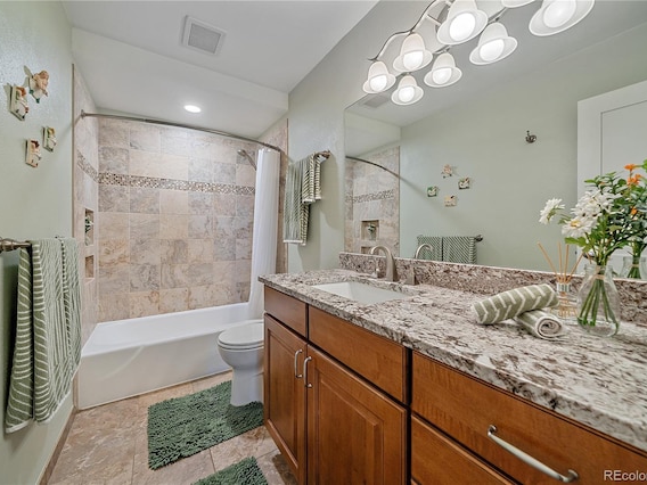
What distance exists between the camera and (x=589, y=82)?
826 mm

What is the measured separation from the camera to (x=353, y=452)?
775 millimetres

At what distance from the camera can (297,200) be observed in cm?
207

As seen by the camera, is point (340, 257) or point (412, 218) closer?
point (412, 218)

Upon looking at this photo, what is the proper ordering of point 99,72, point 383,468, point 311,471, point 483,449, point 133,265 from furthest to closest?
point 133,265, point 99,72, point 311,471, point 383,468, point 483,449

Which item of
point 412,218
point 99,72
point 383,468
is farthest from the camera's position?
point 99,72

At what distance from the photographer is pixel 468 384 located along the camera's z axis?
505 millimetres

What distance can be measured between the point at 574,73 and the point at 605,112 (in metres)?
0.16

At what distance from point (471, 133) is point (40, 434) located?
7.51 feet

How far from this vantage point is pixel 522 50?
960 mm

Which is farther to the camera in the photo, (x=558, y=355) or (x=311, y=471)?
(x=311, y=471)

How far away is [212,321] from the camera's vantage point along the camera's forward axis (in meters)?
2.73

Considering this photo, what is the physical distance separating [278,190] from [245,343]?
145cm

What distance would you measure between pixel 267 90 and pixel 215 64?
0.46 metres

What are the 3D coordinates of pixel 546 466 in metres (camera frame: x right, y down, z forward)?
(0.34, 0.34, 0.41)

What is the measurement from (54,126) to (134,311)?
1790 millimetres

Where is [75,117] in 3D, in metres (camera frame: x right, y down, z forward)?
(-1.63, -0.82, 1.61)

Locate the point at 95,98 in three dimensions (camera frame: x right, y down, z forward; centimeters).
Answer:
(-195, -123, 210)

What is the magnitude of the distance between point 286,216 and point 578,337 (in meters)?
1.87

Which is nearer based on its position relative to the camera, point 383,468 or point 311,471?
point 383,468

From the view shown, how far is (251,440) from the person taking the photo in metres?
1.43

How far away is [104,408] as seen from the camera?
164cm

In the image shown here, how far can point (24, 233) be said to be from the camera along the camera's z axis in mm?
965
